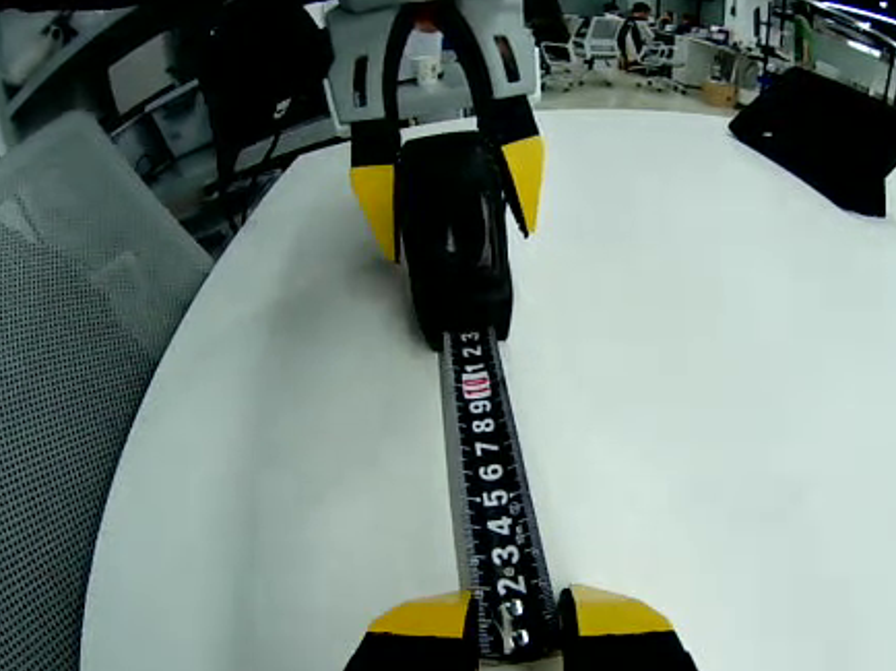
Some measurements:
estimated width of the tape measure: 2.5 cm
